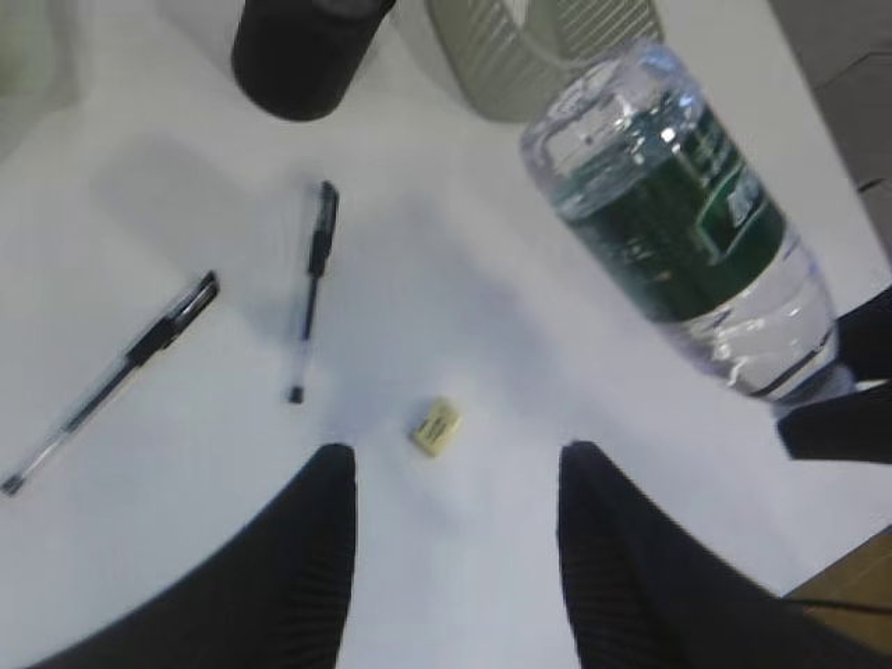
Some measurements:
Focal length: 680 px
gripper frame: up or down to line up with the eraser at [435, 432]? It's down.
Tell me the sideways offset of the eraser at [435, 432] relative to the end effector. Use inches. Around 0.4 inches to the left.
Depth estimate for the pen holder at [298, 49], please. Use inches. Its depth is about 16.3 inches.
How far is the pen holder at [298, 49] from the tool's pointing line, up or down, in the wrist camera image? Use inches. Looks like 2.8 inches up.
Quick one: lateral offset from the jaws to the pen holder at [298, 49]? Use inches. 3.7 inches to the left or so.
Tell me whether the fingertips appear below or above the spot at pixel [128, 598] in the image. The fingertips appear above the spot at pixel [128, 598] in the image.
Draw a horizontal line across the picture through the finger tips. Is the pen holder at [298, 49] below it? No.
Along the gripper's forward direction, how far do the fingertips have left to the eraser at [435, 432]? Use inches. 11.0 inches from the fingertips.
